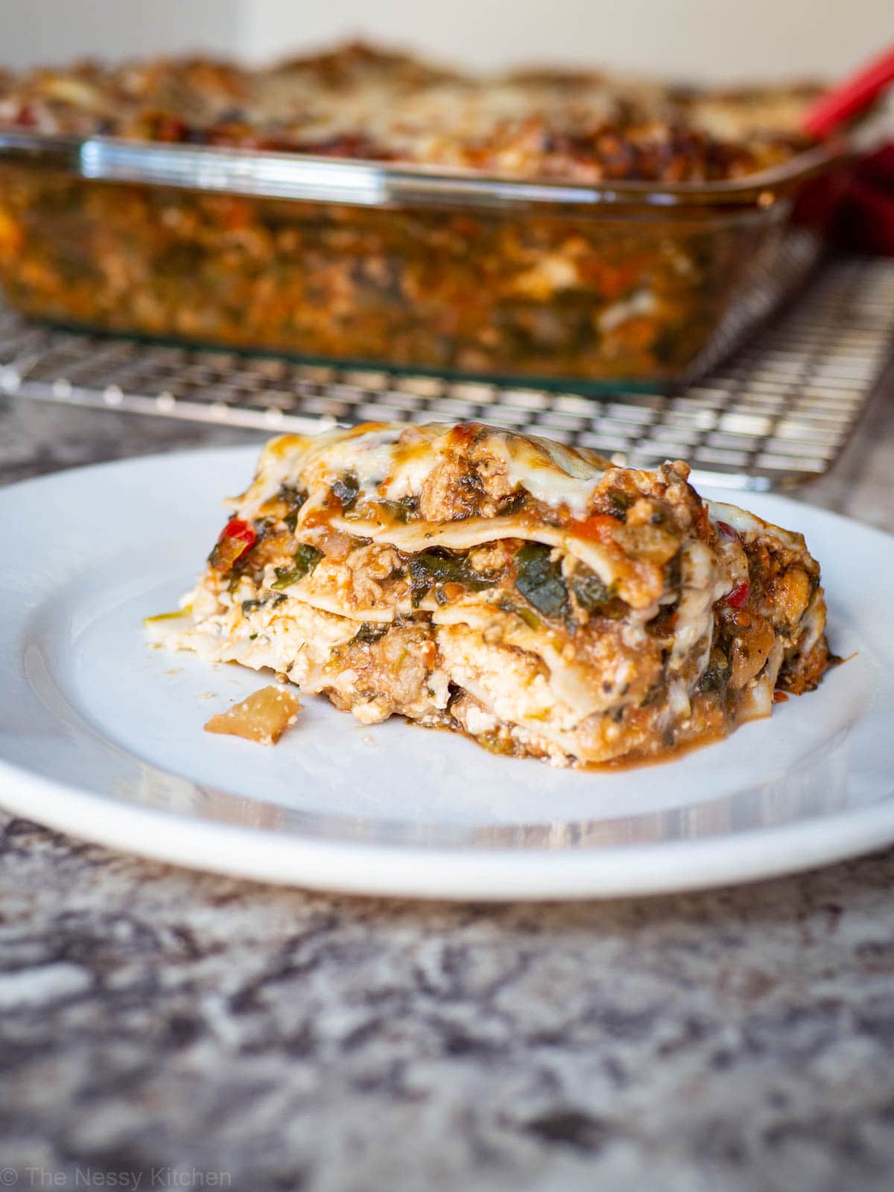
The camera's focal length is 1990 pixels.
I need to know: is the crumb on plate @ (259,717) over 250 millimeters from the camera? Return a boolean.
true
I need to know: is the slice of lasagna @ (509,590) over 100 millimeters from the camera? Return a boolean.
true
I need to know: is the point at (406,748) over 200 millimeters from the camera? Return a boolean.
true
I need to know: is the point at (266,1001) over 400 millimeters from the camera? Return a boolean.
false
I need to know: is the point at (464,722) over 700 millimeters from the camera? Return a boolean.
false
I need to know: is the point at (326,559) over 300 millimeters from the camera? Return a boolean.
true
